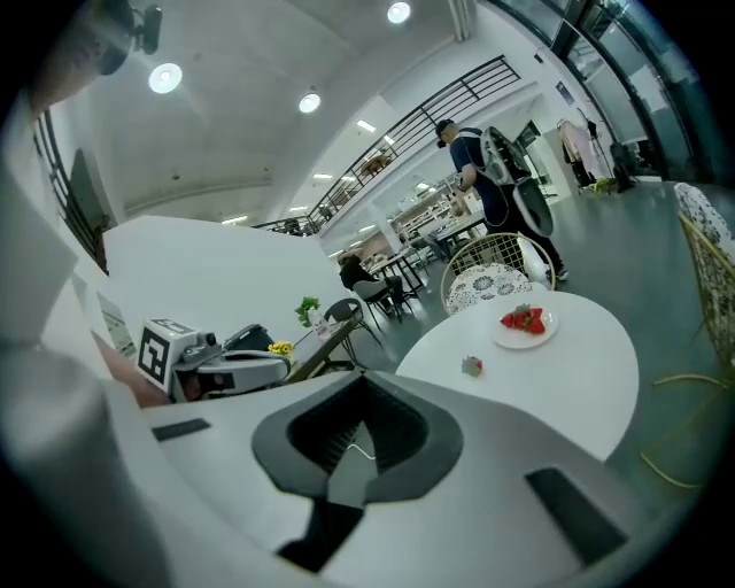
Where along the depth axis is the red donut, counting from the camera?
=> No red donut in view, so I can't say.
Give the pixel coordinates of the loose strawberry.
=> [471, 365]
